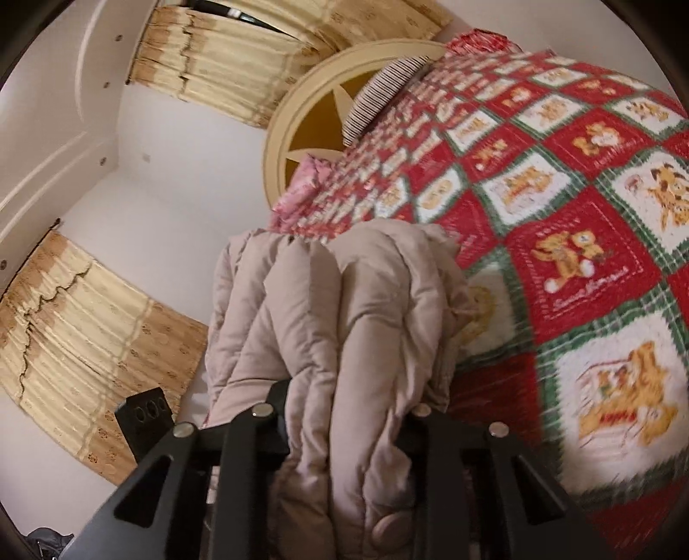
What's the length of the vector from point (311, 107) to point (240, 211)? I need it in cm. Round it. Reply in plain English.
Somewhere around 116 cm.
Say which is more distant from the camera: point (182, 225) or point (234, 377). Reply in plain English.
Point (182, 225), it's more distant.
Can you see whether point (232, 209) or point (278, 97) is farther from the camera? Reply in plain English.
I think point (232, 209).
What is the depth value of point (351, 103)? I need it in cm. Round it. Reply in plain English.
I'd say 130 cm.
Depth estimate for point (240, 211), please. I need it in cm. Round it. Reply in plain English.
I'd estimate 217 cm.
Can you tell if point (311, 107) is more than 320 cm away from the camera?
No.
